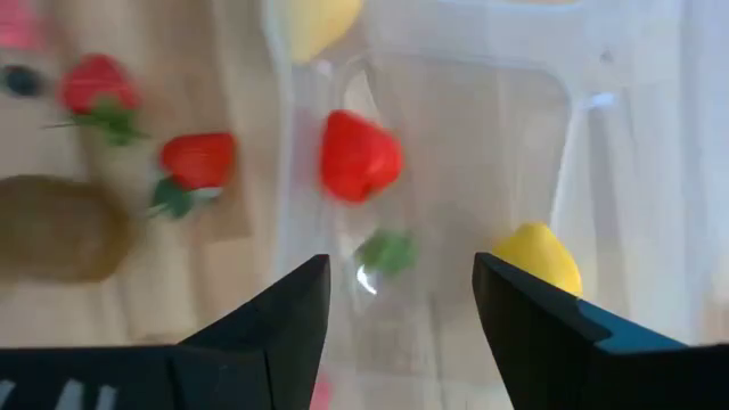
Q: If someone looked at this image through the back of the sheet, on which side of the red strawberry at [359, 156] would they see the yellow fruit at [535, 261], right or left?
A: left
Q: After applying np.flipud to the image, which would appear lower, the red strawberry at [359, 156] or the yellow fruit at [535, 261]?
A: the red strawberry
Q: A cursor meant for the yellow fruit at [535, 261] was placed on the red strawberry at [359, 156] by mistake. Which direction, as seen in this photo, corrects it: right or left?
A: right
